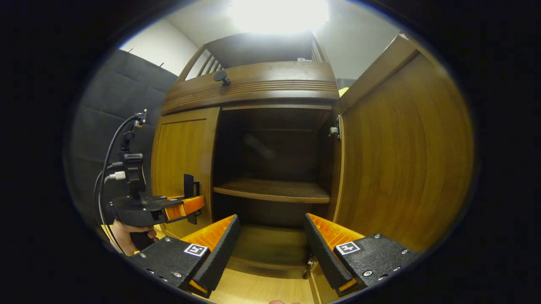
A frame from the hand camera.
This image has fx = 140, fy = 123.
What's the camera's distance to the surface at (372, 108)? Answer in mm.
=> I'd say 124 mm.
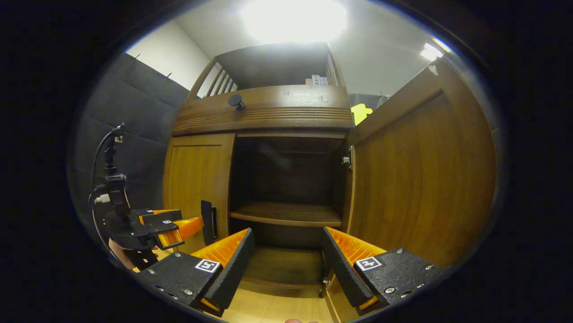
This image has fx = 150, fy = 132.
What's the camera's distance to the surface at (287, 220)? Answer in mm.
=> I'd say 297 mm.
